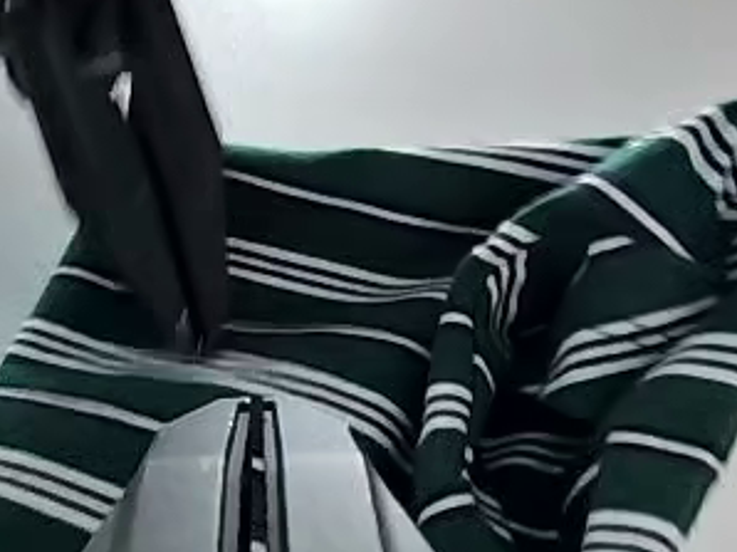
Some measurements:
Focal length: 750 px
Work out how far the point at (82,486) is from the camera's viewpoint. -> That's 14 cm.
Could you figure out which of the point at (443,501) and the shirt located at (592,379) is farther away? -> The shirt located at (592,379) is deeper.
Report the depth value at the point at (159,231). -> Around 16 cm.
Range to the point at (102,50)? -> Estimated at 16 cm.
Give the depth of the point at (619,535) relative to the camera. -> 15 cm from the camera.
